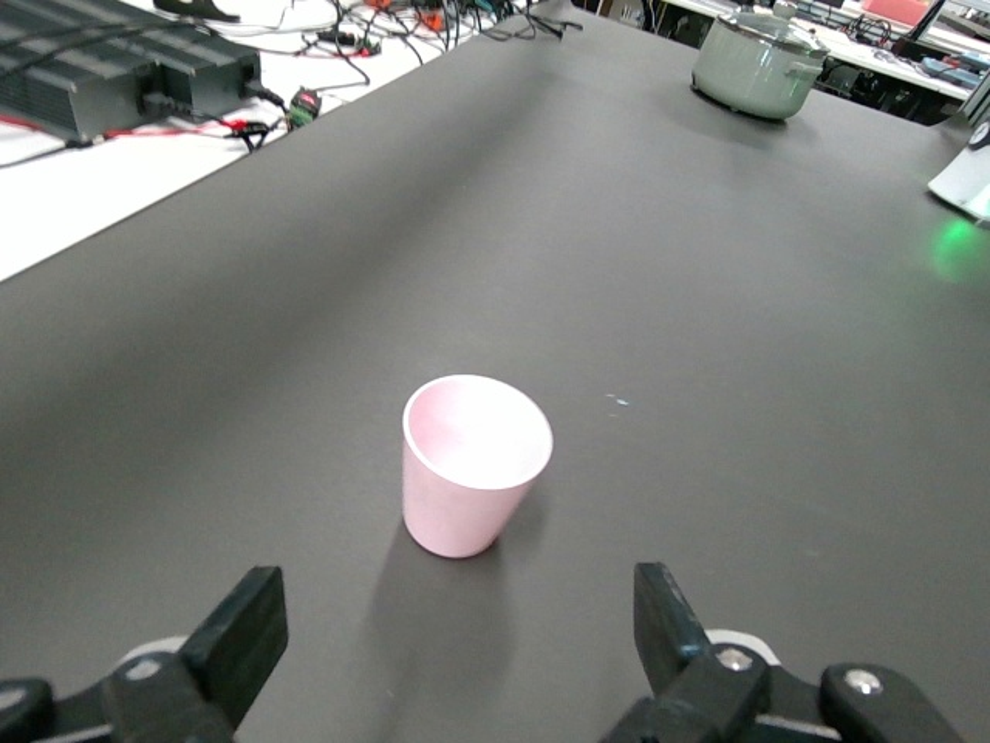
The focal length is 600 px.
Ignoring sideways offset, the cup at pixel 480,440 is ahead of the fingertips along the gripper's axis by 185 millimetres.
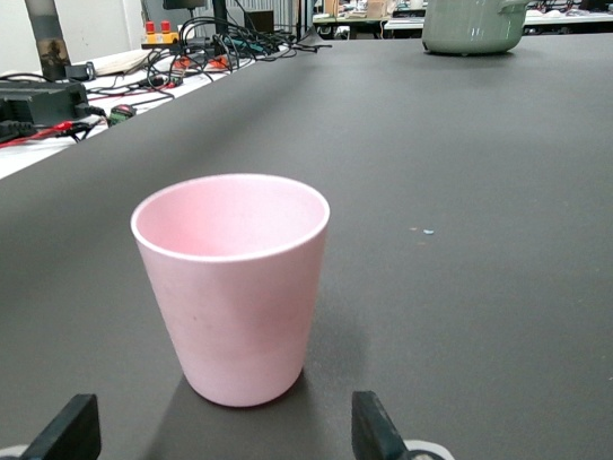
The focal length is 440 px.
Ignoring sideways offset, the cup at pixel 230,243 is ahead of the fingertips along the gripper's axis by 52 millimetres.
